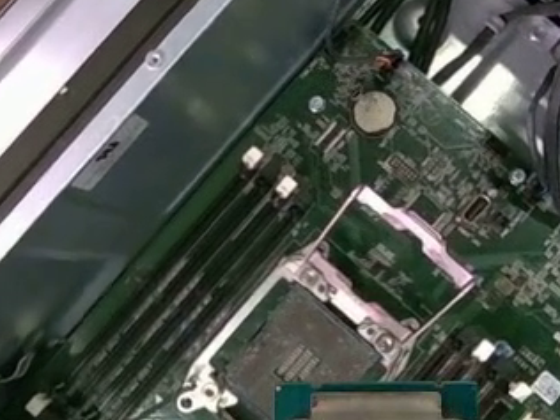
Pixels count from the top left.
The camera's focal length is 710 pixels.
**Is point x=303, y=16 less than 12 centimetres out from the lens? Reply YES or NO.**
NO

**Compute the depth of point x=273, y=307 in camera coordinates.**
Maybe 32.9 centimetres.

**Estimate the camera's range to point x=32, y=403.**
31.8 centimetres.

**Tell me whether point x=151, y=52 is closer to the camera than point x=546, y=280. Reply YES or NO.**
YES

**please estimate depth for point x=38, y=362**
33.4 centimetres.

